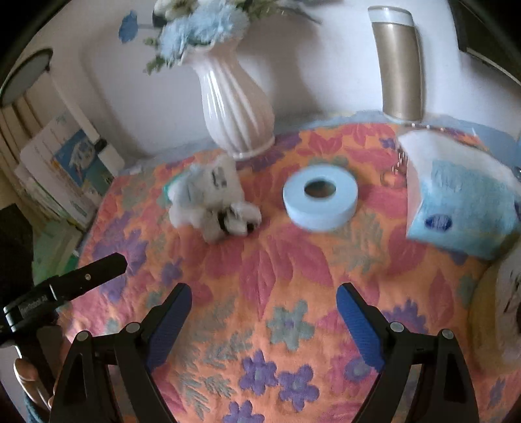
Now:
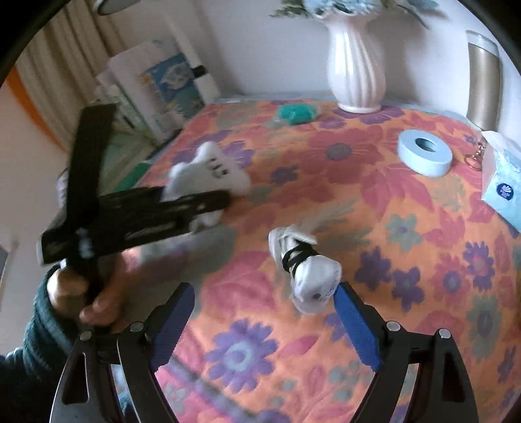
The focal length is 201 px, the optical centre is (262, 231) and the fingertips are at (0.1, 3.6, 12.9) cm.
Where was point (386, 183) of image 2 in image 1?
[269, 261]
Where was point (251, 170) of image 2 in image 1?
[145, 269]
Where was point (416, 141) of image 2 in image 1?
[305, 189]
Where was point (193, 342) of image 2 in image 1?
out of view
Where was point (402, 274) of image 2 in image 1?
[290, 375]
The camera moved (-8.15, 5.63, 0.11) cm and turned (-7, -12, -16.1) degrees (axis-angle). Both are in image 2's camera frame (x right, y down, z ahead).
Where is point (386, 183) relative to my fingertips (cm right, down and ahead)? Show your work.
Same point in image 1: (269, 261)
Lens distortion: too large to triangulate
Estimated depth ≈ 16.0 cm
Right of the camera ≈ 11.6 cm
Down from the camera ≈ -4.5 cm
Offset = (right, down, depth) - fingertips = (11.6, -4.5, 16.0) - (0.1, 3.6, 12.9) = (11.5, -8.1, 3.1) cm
Is that point where the fingertips would close? no
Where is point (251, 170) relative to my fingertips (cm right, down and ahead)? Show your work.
Same point in image 1: (145, 269)
Lens distortion: too large to triangulate
Estimated depth ≈ 23.0 cm
Right of the camera ≈ -1.4 cm
Down from the camera ≈ -7.2 cm
Offset = (right, down, depth) - fingertips = (-1.4, -7.2, 23.0) - (0.1, 3.6, 12.9) = (-1.5, -10.8, 10.1) cm
Is that point where the fingertips would close? no
